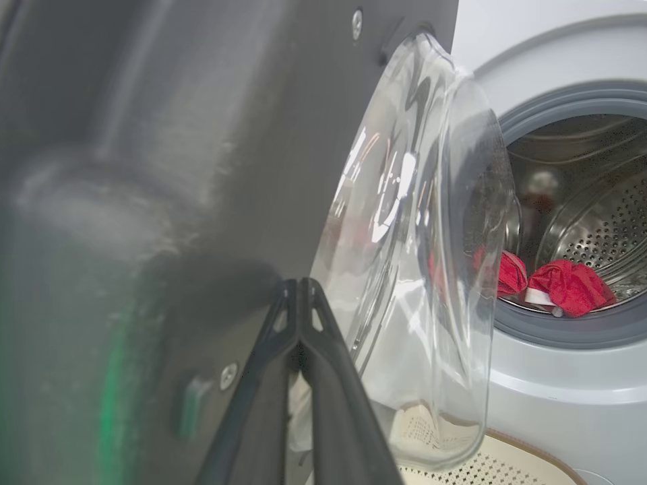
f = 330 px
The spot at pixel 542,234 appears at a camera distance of 56.7 cm.
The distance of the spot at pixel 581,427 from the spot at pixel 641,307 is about 20.1 cm.
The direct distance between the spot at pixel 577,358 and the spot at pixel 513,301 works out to 11.2 cm.
